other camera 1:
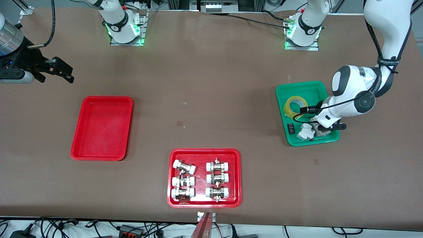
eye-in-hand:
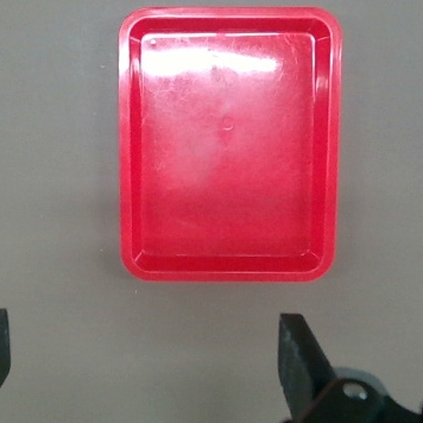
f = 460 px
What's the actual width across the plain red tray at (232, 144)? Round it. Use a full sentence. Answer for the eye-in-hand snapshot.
From the image, the width of the plain red tray at (232, 144) is estimated at 26 cm.
